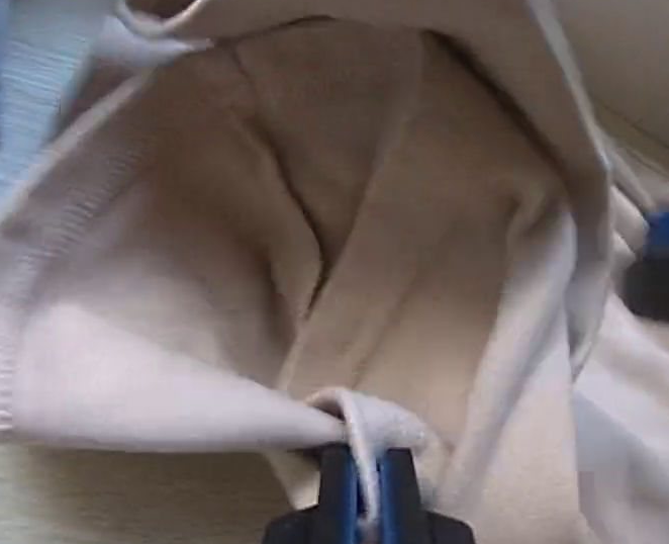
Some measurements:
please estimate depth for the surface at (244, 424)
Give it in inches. Roughly 4.7 inches from the viewpoint.
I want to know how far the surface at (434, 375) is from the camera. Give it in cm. Somewhere near 14.1 centimeters.
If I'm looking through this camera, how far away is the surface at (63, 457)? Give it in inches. Maybe 6.6 inches.
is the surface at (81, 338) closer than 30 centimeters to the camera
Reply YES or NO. YES
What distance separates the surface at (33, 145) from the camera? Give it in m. Somewhere near 0.203 meters.
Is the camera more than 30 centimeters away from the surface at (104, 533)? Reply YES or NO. NO
